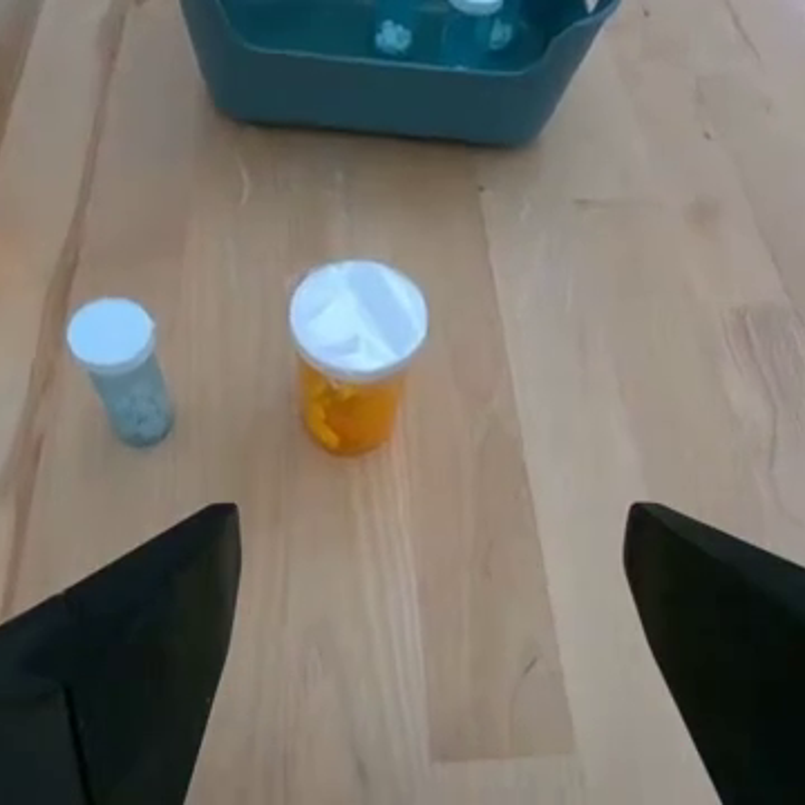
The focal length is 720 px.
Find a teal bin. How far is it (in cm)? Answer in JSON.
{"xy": [296, 68], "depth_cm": 32.7}
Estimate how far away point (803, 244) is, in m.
0.354
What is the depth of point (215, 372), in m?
0.295
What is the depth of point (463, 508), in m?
0.273
